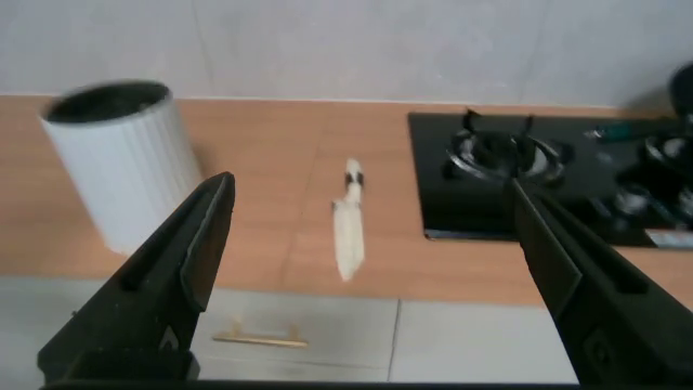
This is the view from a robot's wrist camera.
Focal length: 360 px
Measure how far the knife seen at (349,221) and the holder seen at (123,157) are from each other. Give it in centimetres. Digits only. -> 29.6
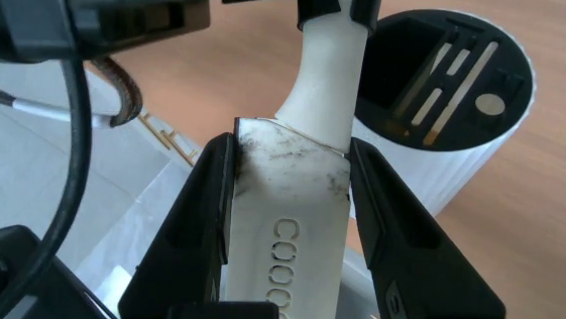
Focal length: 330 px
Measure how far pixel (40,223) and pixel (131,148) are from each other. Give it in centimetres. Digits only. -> 38.2
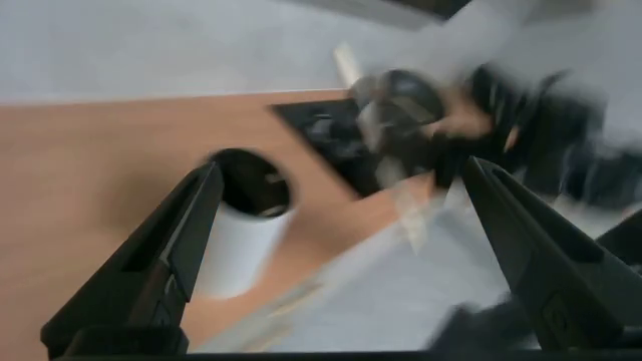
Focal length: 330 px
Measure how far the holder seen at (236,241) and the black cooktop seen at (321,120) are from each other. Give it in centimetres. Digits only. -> 75.5
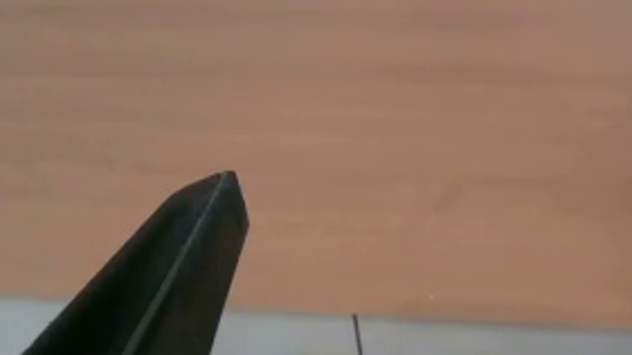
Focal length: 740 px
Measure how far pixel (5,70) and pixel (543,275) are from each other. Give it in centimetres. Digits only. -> 49.4
